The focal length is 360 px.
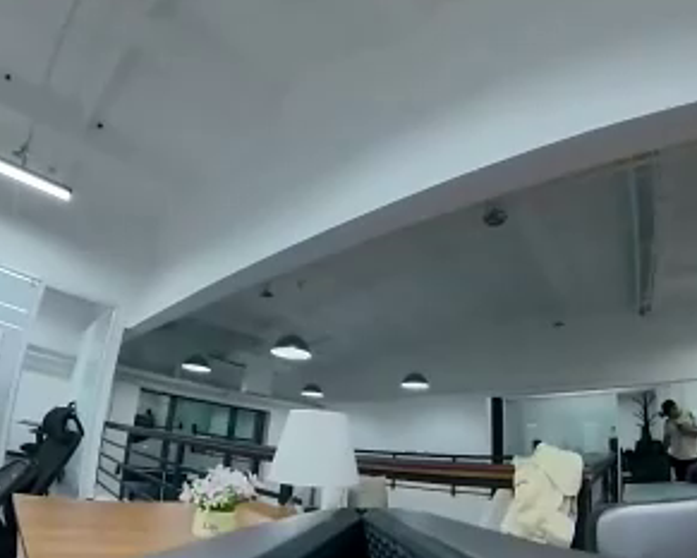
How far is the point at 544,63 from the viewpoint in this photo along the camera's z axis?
4.730 feet

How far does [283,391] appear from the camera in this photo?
226.59 inches

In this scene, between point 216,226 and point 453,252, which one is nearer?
point 216,226

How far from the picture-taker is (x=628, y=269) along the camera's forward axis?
3805 mm

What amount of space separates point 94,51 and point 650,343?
23.854ft

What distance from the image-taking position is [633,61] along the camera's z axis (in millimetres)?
1141

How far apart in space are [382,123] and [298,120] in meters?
0.96

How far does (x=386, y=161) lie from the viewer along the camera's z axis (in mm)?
1886

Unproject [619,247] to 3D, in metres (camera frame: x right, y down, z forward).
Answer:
(3.046, -0.439, 3.532)

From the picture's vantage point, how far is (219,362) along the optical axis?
584.9cm

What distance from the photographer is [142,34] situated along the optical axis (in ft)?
7.89

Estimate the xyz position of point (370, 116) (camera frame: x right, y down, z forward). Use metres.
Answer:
(0.125, -1.009, 2.179)

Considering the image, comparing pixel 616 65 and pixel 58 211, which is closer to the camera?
pixel 616 65

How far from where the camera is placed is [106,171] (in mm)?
3619

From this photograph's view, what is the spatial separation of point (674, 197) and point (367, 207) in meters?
3.32

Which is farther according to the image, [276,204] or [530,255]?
[530,255]

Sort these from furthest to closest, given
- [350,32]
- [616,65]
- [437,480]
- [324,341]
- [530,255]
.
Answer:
1. [324,341]
2. [530,255]
3. [350,32]
4. [616,65]
5. [437,480]

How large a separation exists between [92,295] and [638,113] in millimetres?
4787

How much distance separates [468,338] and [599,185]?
3.00m

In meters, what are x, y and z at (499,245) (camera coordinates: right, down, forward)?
(1.622, -0.391, 3.749)

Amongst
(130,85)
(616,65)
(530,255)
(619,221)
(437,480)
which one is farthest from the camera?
(530,255)

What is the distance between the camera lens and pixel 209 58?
2.62 m

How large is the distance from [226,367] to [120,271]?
8.350 ft
